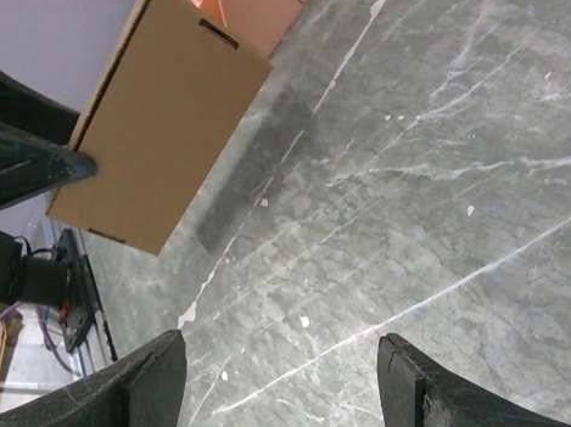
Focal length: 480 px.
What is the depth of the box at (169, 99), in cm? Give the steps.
Real span ~ 17.8 cm
Edge pixels: (97, 234), (211, 22)
Apparent span = sqrt((211 - 97)**2 + (234 - 22)**2) = 241 px
Distance from the camera = focal length * real span / apparent span = 480 * 17.8 / 241 = 35.5 cm
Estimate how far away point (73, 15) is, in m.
0.699
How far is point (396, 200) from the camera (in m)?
0.293
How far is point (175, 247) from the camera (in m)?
0.475
